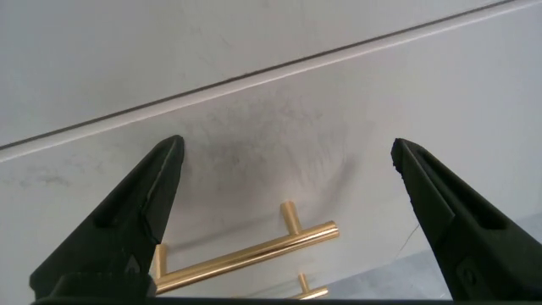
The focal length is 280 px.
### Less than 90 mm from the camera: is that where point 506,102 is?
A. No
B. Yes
A

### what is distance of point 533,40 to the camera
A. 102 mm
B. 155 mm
B

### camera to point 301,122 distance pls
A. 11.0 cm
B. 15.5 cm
B

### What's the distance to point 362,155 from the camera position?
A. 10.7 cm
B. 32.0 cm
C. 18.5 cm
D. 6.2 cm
C

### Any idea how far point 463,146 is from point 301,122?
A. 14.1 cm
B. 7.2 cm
A

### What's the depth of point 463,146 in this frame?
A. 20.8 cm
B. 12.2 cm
A

